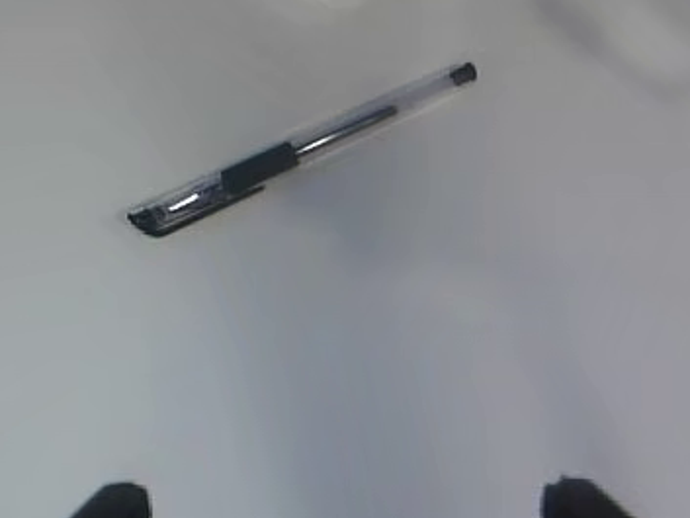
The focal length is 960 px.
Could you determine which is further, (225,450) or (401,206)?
(401,206)

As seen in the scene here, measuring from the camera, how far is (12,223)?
357mm

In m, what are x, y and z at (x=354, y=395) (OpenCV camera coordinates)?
(0.004, 0.052, 0.361)

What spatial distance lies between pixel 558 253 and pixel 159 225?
15.8 centimetres

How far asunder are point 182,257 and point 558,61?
0.177 metres

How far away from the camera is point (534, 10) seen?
1.351 ft

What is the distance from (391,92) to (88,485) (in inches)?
7.57

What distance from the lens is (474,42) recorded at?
404 millimetres

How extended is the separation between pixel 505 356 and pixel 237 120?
0.140 metres

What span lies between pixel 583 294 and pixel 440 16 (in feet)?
0.422

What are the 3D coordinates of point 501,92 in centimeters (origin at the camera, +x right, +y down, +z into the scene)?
(6.4, -6.8, 40.1)

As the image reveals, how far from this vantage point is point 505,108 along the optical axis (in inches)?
15.71

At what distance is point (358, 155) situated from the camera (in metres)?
0.384

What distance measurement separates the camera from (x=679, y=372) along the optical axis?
1.256 feet

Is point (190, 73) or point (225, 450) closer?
point (225, 450)

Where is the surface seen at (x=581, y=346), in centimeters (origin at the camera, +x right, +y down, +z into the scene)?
(9.3, 3.5, 37.9)

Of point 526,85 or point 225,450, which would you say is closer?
point 225,450

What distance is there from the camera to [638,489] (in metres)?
0.369

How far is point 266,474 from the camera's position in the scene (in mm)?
349

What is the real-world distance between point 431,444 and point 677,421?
0.325ft

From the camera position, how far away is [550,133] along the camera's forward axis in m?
0.399
